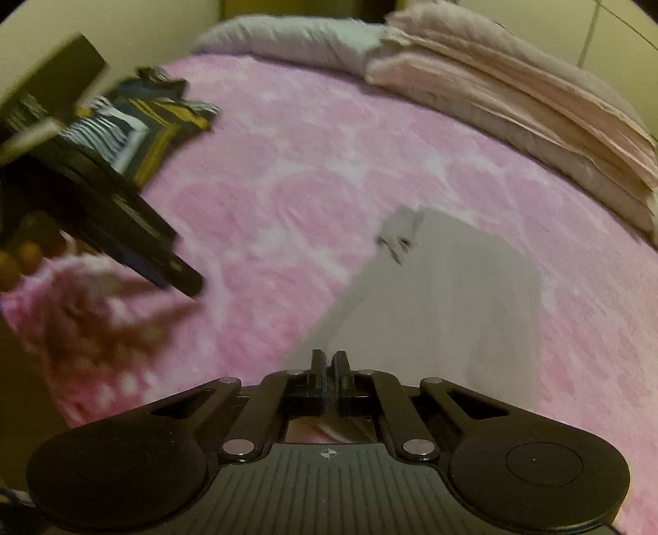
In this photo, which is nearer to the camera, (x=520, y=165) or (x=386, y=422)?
(x=386, y=422)

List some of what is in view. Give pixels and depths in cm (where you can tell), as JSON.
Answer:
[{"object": "grey garment", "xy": [444, 288]}, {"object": "bed", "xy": [233, 164], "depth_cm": 37.3}]

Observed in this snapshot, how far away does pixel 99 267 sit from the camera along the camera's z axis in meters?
0.248

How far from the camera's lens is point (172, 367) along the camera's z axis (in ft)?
0.683

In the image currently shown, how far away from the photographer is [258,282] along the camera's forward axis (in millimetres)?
265

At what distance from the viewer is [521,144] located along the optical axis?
51.0 centimetres

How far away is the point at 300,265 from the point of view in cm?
28.1

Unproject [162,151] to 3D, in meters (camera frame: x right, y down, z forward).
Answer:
(-0.202, -0.172, 0.335)

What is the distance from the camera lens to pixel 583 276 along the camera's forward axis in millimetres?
327

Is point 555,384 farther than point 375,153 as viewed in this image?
No

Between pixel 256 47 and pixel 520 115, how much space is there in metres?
0.717

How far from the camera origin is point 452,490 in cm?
4.4

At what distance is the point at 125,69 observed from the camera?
3.593 ft

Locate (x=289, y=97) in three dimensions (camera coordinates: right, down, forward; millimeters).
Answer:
(-62, -375, 540)

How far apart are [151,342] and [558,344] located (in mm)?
386

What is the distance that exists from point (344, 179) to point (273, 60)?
0.639 meters

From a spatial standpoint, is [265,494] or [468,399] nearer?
[265,494]

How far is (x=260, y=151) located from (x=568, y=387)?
1.550ft
